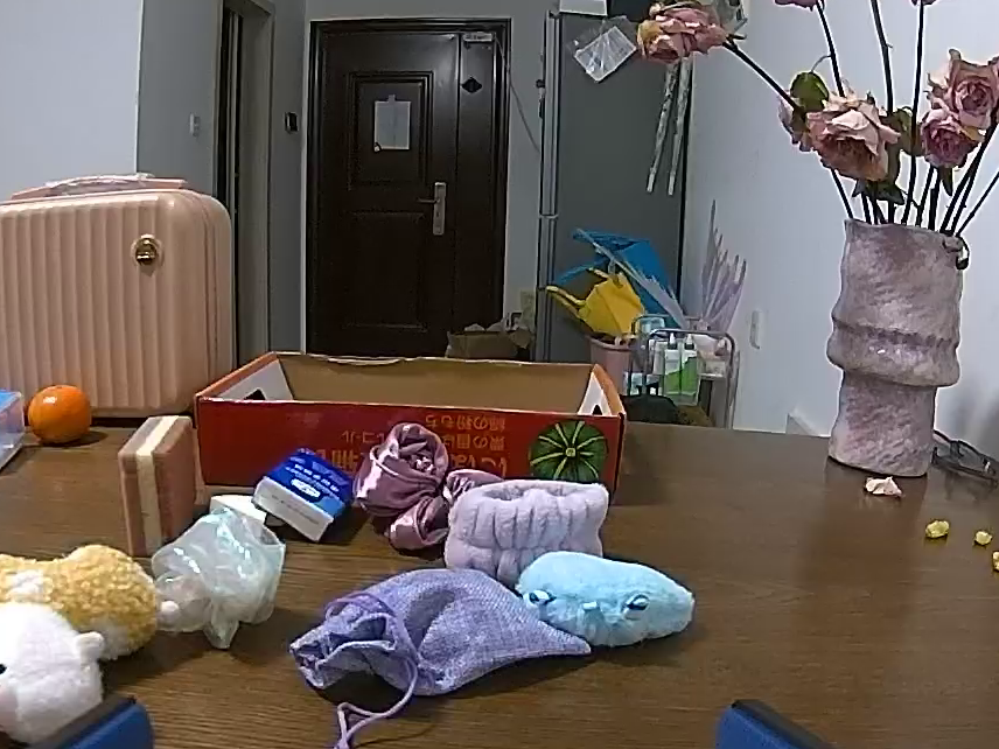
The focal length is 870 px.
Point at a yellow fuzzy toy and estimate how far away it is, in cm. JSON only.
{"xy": [95, 588], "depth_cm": 38.4}
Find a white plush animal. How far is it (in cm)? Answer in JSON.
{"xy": [29, 678], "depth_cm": 31.1}
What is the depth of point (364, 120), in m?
4.782
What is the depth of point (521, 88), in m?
4.609
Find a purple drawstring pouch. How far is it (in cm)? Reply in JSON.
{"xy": [425, 630], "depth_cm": 39.9}
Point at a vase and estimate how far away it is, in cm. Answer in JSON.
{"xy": [899, 303], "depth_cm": 70.2}
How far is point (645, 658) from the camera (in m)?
0.428
